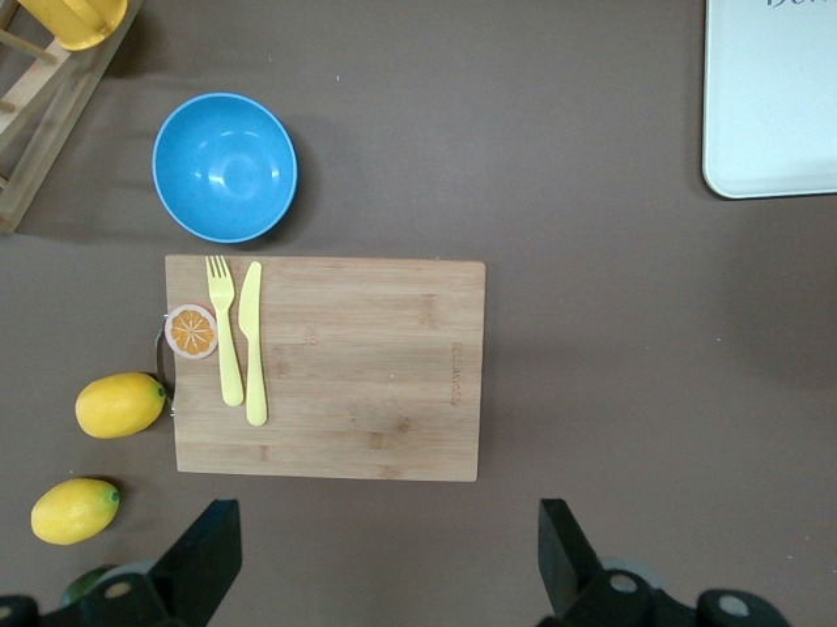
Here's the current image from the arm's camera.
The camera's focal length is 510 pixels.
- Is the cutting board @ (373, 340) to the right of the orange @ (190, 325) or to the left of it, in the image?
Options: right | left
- right
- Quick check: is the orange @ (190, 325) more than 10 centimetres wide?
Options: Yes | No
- No
